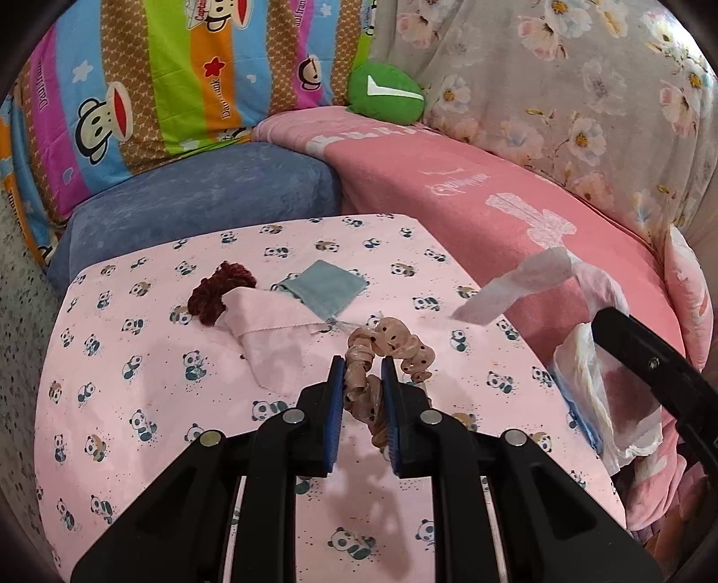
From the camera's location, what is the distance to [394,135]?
31.30 inches

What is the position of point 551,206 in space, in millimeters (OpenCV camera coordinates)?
(519, -245, 617)

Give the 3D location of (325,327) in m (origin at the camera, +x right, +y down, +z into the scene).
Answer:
(-0.043, 0.035, 0.293)

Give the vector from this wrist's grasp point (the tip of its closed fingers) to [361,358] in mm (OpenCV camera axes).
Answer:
(-1, -5, -7)

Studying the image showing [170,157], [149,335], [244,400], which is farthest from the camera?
[170,157]

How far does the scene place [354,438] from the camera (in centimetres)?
21.7

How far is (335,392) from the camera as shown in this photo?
0.313 feet

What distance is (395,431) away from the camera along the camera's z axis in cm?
7.5

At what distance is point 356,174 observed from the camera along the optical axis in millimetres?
626

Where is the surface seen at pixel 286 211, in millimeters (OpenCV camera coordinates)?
(-191, -201, 630)

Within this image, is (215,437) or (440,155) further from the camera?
(440,155)

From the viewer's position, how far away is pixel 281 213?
62.1 centimetres

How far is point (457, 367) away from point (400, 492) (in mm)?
149

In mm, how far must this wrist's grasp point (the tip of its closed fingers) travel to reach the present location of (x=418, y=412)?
51

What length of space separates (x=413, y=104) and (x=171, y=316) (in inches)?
47.21

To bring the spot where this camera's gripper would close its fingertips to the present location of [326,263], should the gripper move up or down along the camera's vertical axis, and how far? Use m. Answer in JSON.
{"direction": "up", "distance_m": 0.074}

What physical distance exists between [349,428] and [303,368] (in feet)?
0.25

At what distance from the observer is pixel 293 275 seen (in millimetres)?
345

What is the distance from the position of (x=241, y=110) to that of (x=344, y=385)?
95.2 centimetres

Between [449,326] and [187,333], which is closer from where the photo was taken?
[187,333]

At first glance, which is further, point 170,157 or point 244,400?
point 170,157

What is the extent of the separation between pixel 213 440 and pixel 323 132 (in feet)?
2.79

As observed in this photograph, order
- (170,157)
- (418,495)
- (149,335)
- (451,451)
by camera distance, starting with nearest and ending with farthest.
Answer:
1. (451,451)
2. (418,495)
3. (149,335)
4. (170,157)

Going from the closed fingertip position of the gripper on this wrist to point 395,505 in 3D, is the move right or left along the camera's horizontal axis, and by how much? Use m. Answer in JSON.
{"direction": "right", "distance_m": 0.025}

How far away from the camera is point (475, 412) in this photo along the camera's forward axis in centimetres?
24.7

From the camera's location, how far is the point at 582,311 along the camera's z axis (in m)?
0.38

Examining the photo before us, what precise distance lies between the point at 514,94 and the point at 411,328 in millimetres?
1011
